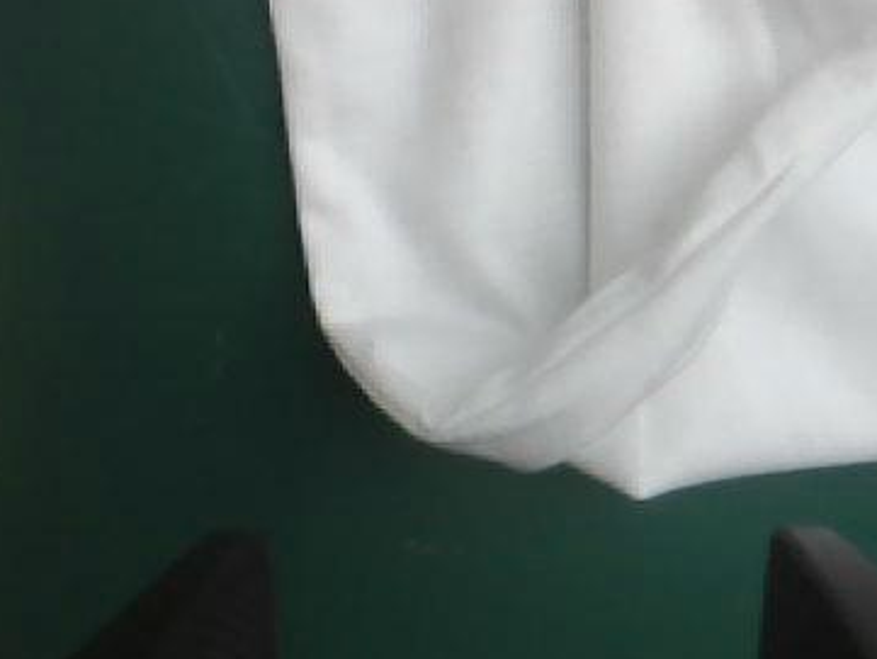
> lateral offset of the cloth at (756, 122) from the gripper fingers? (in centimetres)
Right by 4.0 cm
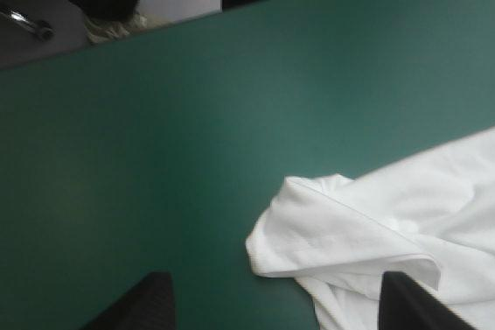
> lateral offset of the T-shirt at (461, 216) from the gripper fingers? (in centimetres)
Right by 15.1 cm
